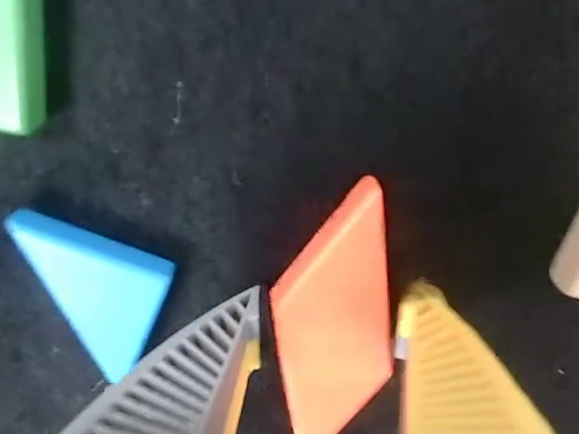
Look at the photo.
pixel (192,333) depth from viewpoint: 10.3 cm.
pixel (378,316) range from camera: 11.4 cm.
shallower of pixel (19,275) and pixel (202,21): Pixel (202,21).
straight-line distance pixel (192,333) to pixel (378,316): 4.1 cm.
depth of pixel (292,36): 9.0 cm.
